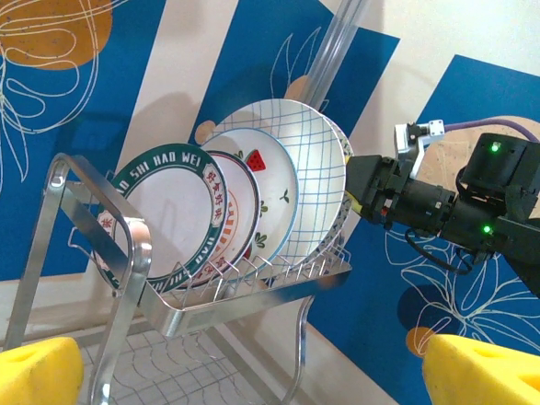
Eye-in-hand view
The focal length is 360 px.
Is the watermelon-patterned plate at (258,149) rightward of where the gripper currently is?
yes
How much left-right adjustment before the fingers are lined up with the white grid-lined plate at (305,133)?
About 73 millimetres to the right.
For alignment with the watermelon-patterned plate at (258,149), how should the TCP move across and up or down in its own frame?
The gripper should go 12 millimetres to the right and 49 millimetres down.
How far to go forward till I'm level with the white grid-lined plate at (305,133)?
403 millimetres forward.
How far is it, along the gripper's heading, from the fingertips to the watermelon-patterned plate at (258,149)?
Approximately 394 millimetres.
